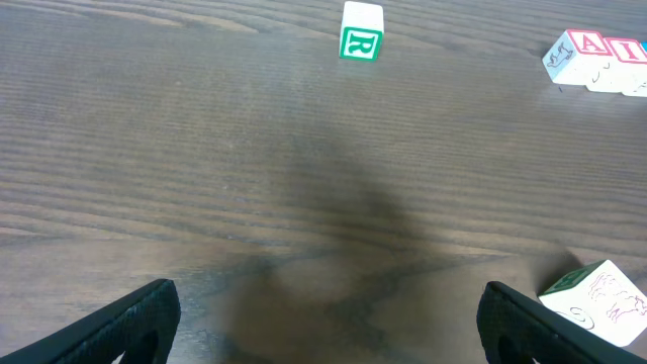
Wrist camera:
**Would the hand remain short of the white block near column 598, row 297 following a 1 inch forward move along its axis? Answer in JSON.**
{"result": true}

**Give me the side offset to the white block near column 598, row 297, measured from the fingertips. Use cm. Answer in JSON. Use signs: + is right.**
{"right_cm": 13.4}

